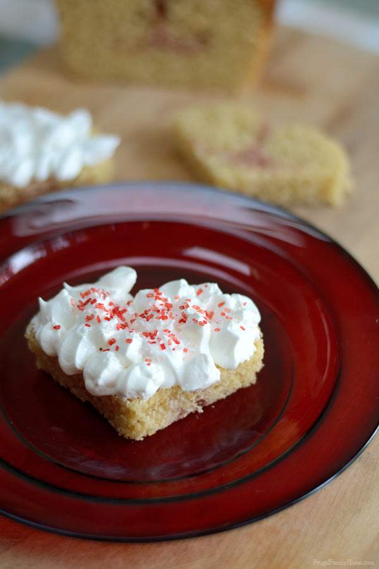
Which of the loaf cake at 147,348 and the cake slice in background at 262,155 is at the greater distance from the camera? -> cake slice in background
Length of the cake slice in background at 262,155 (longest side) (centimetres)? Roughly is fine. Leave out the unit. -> 11
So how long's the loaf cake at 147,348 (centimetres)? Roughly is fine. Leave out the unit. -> 10
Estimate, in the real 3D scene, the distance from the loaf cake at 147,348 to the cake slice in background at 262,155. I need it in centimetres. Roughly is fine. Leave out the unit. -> 23
